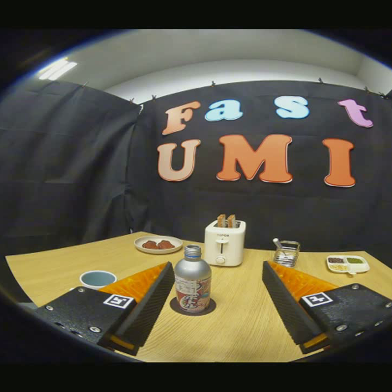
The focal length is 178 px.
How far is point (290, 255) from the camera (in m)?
0.555
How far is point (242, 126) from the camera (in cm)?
85.2
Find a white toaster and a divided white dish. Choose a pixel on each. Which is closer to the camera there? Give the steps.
White toaster: pixel (224, 244), depth ≈ 55.5 cm
Divided white dish: pixel (348, 264), depth ≈ 47.5 cm
Compare the depths: 47.5 < 55.5
Answer: divided white dish
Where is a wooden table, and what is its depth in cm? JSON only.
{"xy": [241, 326], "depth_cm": 25.5}
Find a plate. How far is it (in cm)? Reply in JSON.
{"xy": [159, 251], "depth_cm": 64.9}
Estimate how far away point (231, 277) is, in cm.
49.2
